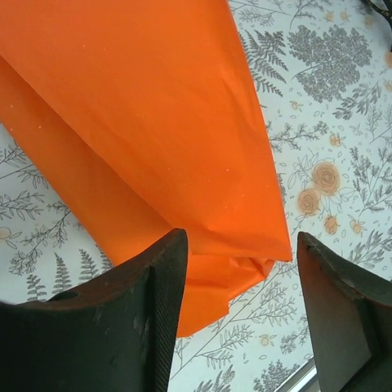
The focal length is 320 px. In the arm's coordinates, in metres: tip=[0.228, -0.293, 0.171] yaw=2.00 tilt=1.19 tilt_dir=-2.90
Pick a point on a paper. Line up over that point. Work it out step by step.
Paper: at (144, 106)
Going straight down, the gripper lands at: (170, 261)
Gap right in the picture ≈ -0.040 m
Gap up in the picture ≈ 0.116 m
Picture right, in the arm's axes = (cos(yaw), sin(yaw)) = (cos(2.00), sin(2.00)) = (-0.416, 0.909)
Picture up, in the arm's axes = (-sin(yaw), cos(yaw)) = (-0.909, -0.416)
Move = gap right × picture right + gap up × picture up = -0.040 × (-0.416, 0.909) + 0.116 × (-0.909, -0.416) = (-0.089, -0.085) m
Goal = tip + move = (0.228, -0.293) + (-0.089, -0.085) = (0.139, -0.378) m
Distance to move = √((-0.089)² + (-0.085)²) = 0.123 m
Lined up before the move (within 0.02 m)? 0.123 ≥ 0.02, so no
